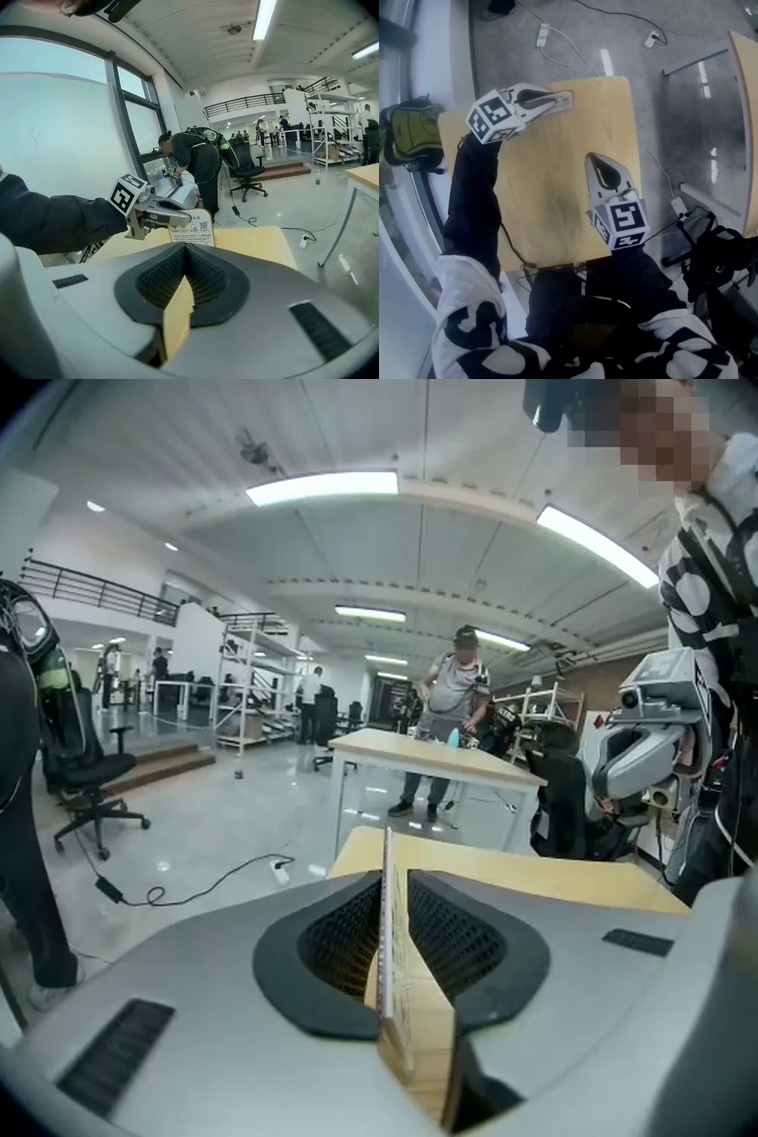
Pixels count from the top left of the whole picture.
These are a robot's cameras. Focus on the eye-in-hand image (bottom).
depth of point [400, 566]: 7.9 ft.
nearest to cam (point [360, 645]|point [483, 877]): Point [483, 877].
true distance point [573, 630] to point [360, 645]: 14.5 ft.
depth to point [342, 677]: 18.0 ft.
farther target (point [397, 813], point [573, 630]): Point [573, 630].
dist point [342, 677] to point [397, 813]: 14.6 ft.
distance point [400, 566] to point [220, 654]: 9.3 ft.
range to point [220, 654]: 9.5 ft.
